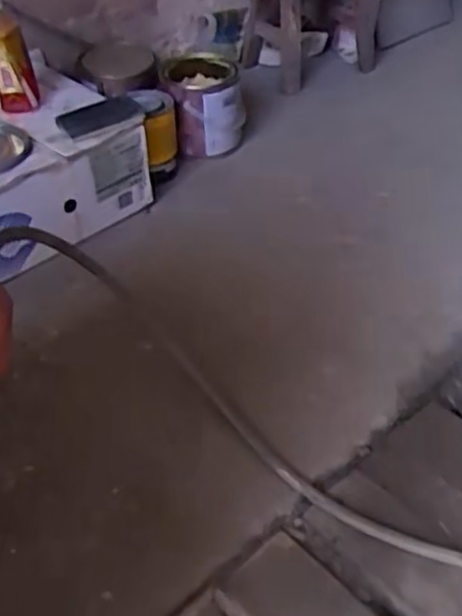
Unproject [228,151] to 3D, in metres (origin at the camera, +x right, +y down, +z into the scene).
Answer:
(-0.004, -0.317, 1.354)

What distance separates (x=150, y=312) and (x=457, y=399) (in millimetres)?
472

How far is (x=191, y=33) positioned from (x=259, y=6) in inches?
6.73

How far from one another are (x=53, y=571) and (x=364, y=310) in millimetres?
575

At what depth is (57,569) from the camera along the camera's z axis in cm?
74.3

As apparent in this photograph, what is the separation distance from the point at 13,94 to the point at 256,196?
17.97 inches

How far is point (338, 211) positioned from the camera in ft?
4.02

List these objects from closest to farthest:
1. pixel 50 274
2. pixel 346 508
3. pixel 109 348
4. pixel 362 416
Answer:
pixel 346 508 < pixel 362 416 < pixel 109 348 < pixel 50 274

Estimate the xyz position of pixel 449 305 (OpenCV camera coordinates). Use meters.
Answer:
(0.345, -0.005, 1.035)

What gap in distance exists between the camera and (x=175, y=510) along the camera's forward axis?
797 millimetres

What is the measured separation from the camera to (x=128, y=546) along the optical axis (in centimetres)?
76.2

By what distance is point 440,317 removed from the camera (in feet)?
3.33

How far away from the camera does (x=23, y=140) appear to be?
3.650 feet

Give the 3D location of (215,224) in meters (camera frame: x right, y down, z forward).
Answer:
(-0.028, -0.151, 1.206)

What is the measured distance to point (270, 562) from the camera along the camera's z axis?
0.73 meters

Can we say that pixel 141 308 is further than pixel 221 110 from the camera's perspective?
No

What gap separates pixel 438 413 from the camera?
2.947 ft

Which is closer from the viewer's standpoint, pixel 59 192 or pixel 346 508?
pixel 346 508

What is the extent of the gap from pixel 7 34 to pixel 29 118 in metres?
0.13

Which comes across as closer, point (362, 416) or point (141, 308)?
point (362, 416)

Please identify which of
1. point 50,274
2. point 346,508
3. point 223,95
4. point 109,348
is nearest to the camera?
point 346,508

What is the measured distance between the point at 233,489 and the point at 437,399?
0.32 metres

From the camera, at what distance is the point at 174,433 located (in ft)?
2.91
